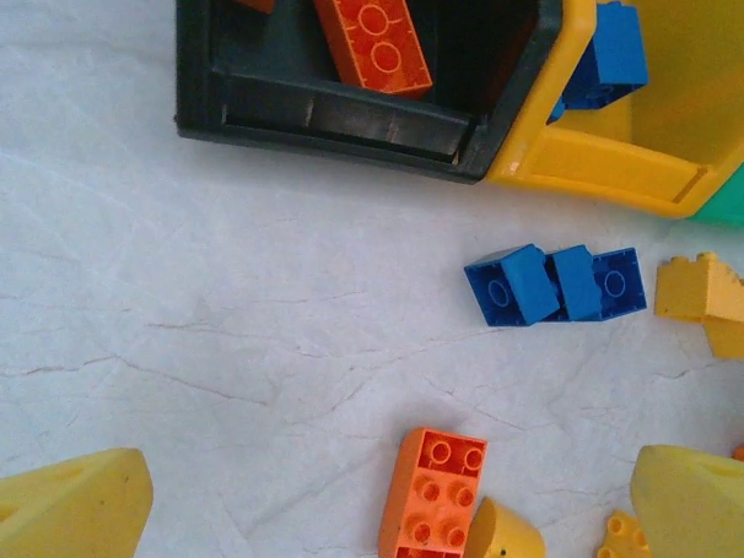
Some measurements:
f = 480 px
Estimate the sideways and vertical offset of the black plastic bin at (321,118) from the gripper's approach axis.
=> Left: 2.4 cm and up: 5.2 cm
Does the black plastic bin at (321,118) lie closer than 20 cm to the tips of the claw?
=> Yes
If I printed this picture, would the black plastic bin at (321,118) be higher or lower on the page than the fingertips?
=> Higher
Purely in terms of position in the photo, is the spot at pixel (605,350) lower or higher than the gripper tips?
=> Higher
